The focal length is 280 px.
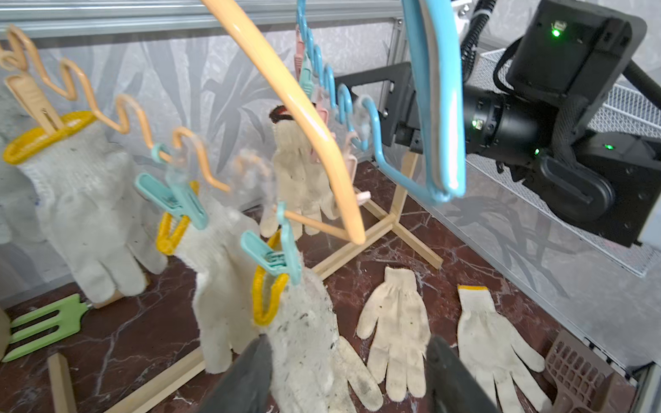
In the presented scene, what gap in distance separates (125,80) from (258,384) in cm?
51.4

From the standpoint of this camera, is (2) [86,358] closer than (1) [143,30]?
No

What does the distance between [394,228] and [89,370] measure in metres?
0.571

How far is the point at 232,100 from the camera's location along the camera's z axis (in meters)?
0.559

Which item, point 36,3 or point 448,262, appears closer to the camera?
point 36,3

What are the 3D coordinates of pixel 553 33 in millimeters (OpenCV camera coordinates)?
(161, -117, 189)

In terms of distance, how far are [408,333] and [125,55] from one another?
610 millimetres

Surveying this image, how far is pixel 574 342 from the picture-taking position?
0.499 meters

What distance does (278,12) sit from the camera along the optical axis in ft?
1.559

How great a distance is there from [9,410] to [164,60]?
496 millimetres

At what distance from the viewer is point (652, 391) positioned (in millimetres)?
466

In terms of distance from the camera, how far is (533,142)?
23.4cm

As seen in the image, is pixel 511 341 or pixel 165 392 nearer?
pixel 165 392

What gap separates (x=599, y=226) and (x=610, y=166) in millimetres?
45

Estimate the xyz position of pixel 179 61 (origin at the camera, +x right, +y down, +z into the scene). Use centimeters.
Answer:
(-24.5, -22.4, 47.0)

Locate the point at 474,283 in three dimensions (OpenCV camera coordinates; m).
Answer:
(0.304, 0.151, 0.588)

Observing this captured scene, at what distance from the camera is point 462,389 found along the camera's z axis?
0.230ft

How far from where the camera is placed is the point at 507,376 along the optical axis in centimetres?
46.3

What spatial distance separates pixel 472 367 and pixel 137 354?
20.97 inches

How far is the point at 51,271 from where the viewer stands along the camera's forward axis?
0.548 m

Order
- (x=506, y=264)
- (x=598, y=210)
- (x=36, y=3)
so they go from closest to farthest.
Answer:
(x=598, y=210), (x=36, y=3), (x=506, y=264)

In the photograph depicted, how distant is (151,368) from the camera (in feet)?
1.489

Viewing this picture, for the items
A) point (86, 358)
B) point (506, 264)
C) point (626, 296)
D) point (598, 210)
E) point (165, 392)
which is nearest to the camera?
point (598, 210)
